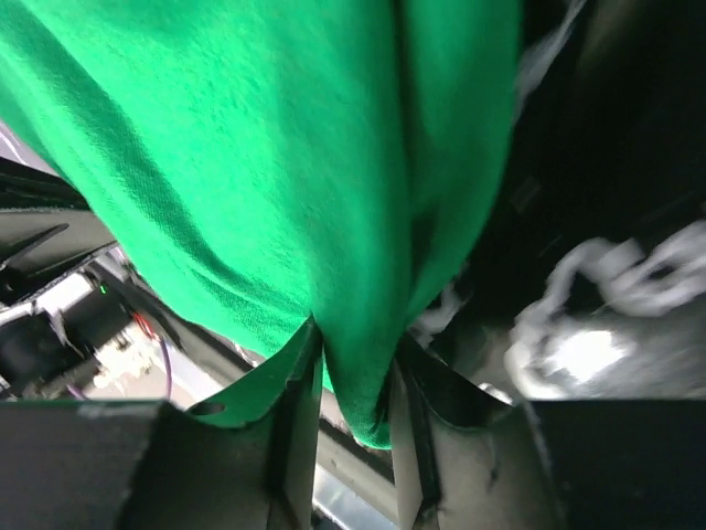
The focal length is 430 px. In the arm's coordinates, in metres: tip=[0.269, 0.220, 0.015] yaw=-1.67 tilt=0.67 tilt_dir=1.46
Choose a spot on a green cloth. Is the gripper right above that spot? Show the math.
Green cloth: at (288, 159)
Where the gripper would land: (366, 310)
Gap right in the image ≈ -0.013 m
Gap up in the image ≈ 0.067 m
Image right, in the arm's axes = (cos(yaw), sin(yaw)) = (cos(-1.67), sin(-1.67)) = (-0.099, -0.995)
Image up, in the arm's axes = (-sin(yaw), cos(yaw)) = (0.995, -0.099)
Move = gap right · image right + gap up · image up = -0.013 · (-0.099, -0.995) + 0.067 · (0.995, -0.099) = (0.068, 0.006) m
New position = tip + move = (0.269, 0.220) + (0.068, 0.006) = (0.337, 0.226) m
Distance to move = √(0.068² + 0.006²) = 0.068 m
Lined up (within 0.02 m)? 0.068 ≥ 0.02, so no
